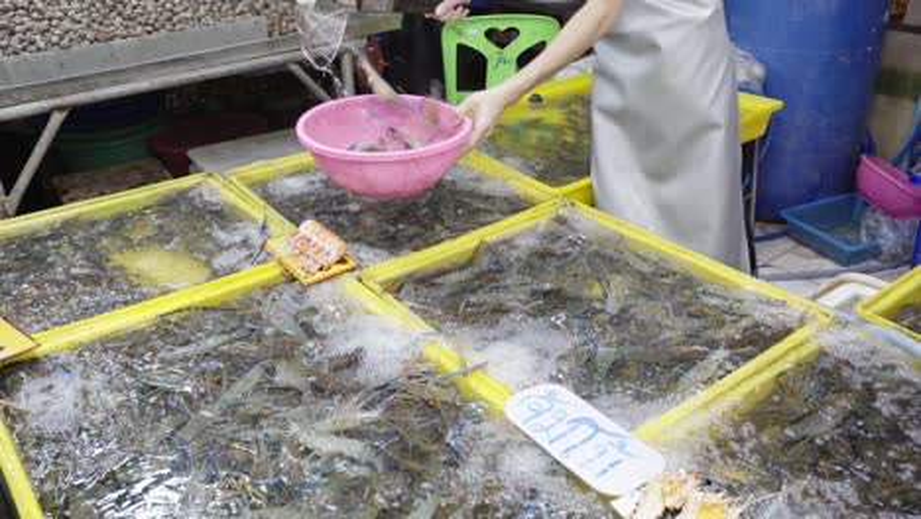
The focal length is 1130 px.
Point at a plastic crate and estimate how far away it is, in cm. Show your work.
Pixel: (632, 240)
Edges: (365, 272), (825, 319)
Apparent size = √((825 - 365)² + (319 - 272)²) = 462 px
Real size ≈ 92.6 cm
Depth = focal length × real size / apparent size = 1130 × 92.6 / 462 = 226.5 cm
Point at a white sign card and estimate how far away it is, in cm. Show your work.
Pixel: (583, 439)
Edges: (512, 396), (648, 480)
Apparent size = √((648 - 512)² + (480 - 396)²) = 160 px
Real size ≈ 26.5 cm
Depth = focal length × real size / apparent size = 1130 × 26.5 / 160 = 187.2 cm
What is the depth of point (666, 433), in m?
1.89
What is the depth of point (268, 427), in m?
1.94
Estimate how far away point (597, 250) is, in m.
2.33
